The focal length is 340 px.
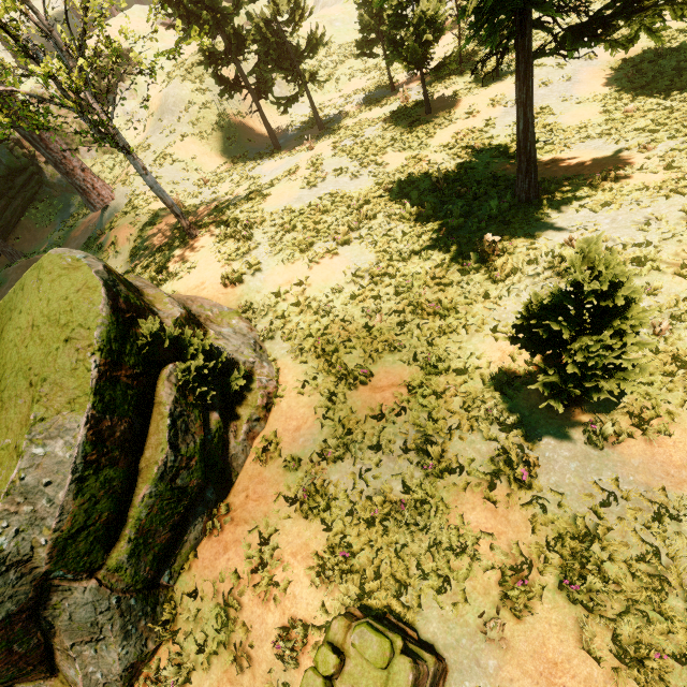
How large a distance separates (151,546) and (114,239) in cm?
1727

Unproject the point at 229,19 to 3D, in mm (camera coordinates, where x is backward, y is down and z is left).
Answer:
(-19062, -17960, 6344)

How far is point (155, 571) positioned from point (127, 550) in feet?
3.22

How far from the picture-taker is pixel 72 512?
523cm

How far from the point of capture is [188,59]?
986 inches

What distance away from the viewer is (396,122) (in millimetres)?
18000

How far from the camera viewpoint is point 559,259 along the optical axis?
879cm

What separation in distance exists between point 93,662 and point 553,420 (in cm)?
946

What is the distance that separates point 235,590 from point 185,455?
278 cm

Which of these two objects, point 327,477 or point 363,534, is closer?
point 363,534

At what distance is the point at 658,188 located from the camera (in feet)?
30.3

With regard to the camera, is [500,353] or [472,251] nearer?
[500,353]

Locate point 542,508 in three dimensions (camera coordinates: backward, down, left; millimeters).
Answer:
(-5750, 2758, -3333)

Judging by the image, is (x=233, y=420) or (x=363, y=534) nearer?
(x=363, y=534)

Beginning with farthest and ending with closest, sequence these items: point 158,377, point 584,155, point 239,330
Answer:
point 584,155 > point 239,330 > point 158,377

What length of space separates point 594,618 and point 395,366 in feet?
18.3

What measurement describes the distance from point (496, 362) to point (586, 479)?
9.24ft

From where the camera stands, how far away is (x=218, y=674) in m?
6.27

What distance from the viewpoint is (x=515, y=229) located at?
10.2m

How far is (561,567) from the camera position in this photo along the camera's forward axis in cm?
523

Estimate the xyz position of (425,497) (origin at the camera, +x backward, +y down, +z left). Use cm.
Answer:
(-659, 296, -158)

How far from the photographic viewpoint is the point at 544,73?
56.0 ft

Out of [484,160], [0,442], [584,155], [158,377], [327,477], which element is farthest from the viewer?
[484,160]
